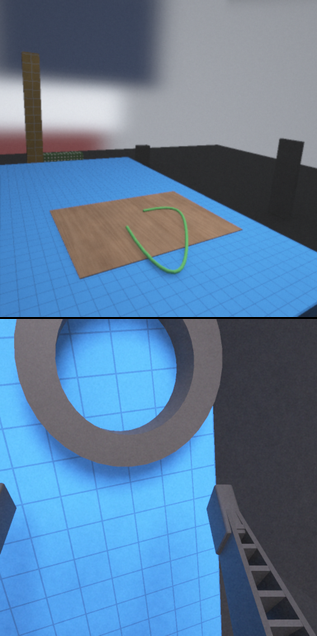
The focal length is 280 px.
Q1. Can you estimate how far pixel x=263, y=416 is from pixel x=22, y=360 in cm?
A1. around 44 centimetres

Q2. Can you estimate how far pixel x=105, y=552 is from pixel x=118, y=514 in cm?
A2. around 3 centimetres

Q3. Can you estimate how far pixel x=202, y=499 is from pixel x=266, y=443 in cm?
A3. around 33 centimetres

Q4. Depth of pixel x=266, y=443 from the viewer in cm?
A4. around 49 centimetres

Q5. How much deeper does pixel x=301, y=461 sit in the image than pixel x=105, y=552 in cm?
A5. around 24 centimetres

Q6. Depth check: is pixel x=22, y=360 in front of pixel x=263, y=416 from the camera's point of view?
A6. yes

Q7. What depth does the camera see pixel x=118, y=514 at in cm?
A7. around 19 centimetres

Q8. Tell me how far into the scene pixel x=202, y=499 sits, measured from the camera. Report lengths in cm.
A8. around 21 centimetres

